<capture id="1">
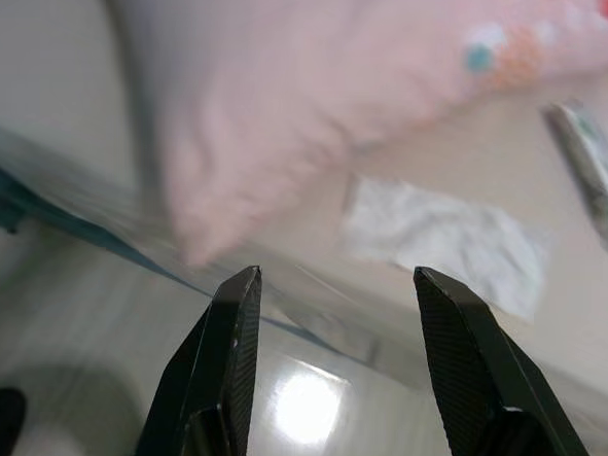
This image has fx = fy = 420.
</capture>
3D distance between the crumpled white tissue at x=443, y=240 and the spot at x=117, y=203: 33 cm
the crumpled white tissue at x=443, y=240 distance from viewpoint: 39 cm
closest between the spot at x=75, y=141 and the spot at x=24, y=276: the spot at x=75, y=141
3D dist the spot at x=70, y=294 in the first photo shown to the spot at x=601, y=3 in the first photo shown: 93 cm
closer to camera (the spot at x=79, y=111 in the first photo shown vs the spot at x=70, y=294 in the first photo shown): the spot at x=79, y=111 in the first photo shown
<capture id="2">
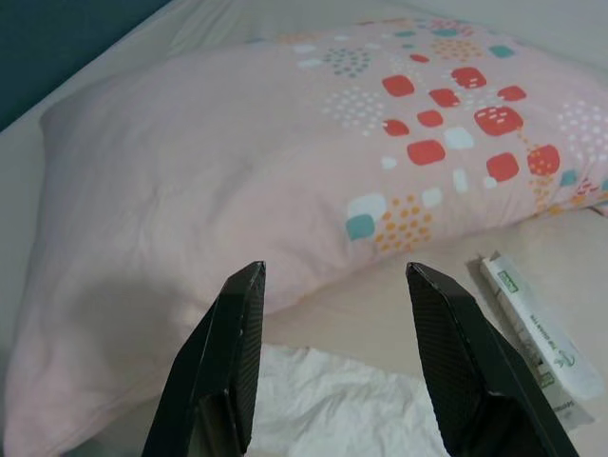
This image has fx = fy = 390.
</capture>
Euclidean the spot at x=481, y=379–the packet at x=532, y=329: 30 cm
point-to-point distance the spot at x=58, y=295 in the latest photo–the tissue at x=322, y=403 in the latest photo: 20 cm
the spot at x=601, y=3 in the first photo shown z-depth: 36 cm
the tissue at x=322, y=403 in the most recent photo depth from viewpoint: 30 cm
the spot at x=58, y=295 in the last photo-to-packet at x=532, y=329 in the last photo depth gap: 8 cm
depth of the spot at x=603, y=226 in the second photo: 41 cm
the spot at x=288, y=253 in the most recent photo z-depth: 26 cm
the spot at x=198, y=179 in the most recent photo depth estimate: 27 cm
